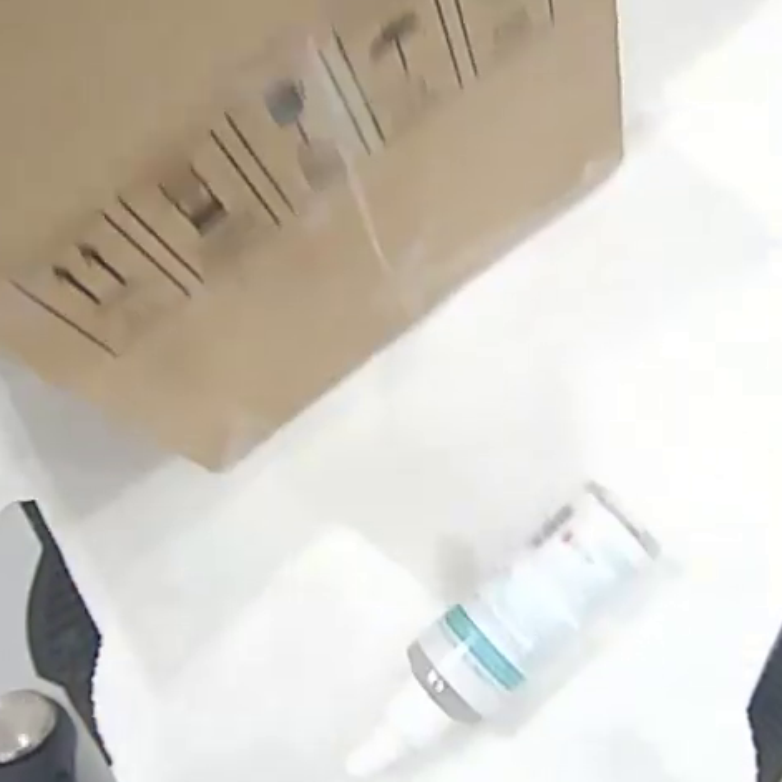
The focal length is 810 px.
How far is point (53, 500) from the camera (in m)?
0.372
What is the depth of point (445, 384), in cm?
35.2
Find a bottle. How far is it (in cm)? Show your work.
Location: (477, 661)
Opposite edges: (354, 775), (636, 525)
Size in the image = √((636 − 354)² + (775 − 525)²) = 377 px
True size ≈ 13.5 cm
Distance from the camera = focal length × true size / size in the image = 810 × 13.5 / 377 = 29.0 cm
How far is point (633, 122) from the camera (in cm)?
37.7
